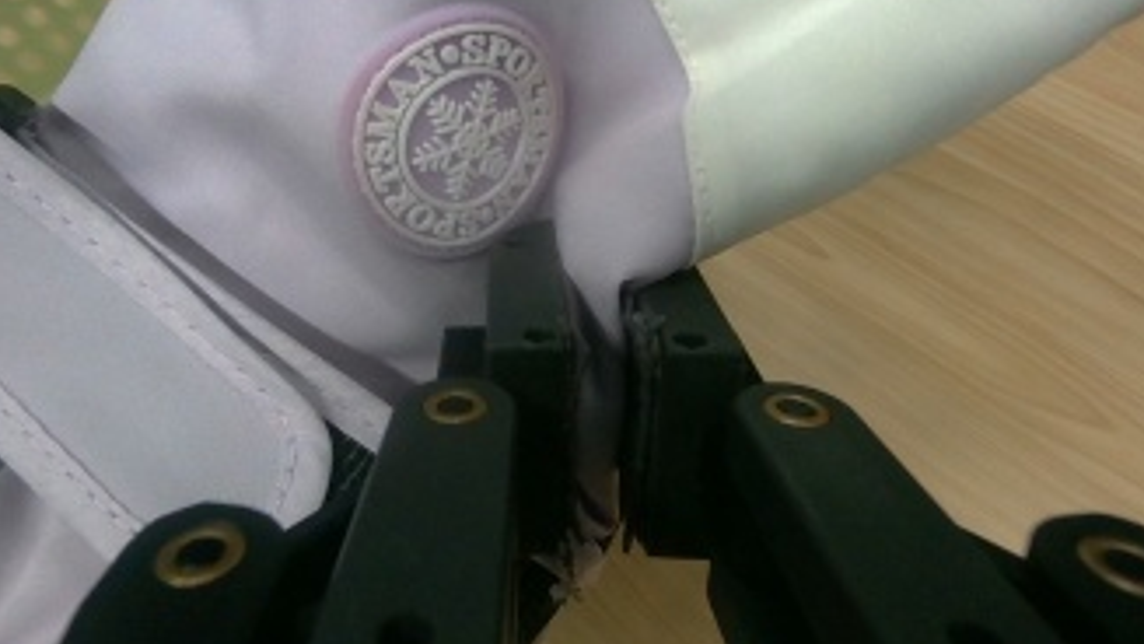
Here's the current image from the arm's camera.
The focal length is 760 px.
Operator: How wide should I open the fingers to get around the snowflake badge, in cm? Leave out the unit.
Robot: 3
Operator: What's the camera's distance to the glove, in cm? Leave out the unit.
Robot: 8
